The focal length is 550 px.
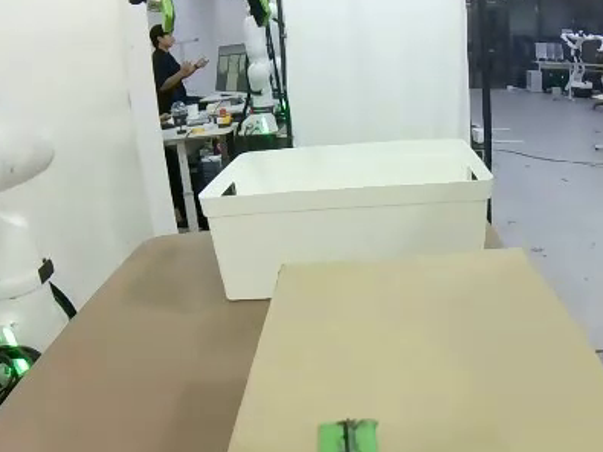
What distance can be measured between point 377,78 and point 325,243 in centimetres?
251.6

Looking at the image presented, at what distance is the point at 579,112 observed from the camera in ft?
16.638

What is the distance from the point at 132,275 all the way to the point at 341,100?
239.9cm

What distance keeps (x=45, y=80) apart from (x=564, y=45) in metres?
4.805

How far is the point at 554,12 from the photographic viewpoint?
15.647 feet

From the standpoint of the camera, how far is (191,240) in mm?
932

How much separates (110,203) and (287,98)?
53.77 inches

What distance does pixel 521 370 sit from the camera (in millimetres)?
299

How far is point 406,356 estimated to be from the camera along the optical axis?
331mm

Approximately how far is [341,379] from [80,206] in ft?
6.182

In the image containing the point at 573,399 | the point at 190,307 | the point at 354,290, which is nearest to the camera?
the point at 573,399

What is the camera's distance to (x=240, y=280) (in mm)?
689

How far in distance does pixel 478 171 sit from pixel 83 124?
1.603 meters

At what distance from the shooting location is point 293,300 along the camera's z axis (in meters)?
0.418

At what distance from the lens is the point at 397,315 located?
0.381m

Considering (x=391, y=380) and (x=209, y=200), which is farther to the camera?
(x=209, y=200)

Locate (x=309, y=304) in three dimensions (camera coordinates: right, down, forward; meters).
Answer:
(0.005, 0.058, 0.408)

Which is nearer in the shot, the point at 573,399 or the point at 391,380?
the point at 573,399

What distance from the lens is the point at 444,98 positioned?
3.017m

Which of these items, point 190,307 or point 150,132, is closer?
point 190,307

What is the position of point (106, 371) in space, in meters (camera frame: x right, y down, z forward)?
(-0.217, 0.156, 0.571)

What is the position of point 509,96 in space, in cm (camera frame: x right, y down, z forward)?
(203.5, -130.7, 516.3)

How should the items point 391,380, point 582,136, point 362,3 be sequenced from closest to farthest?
point 391,380 → point 362,3 → point 582,136
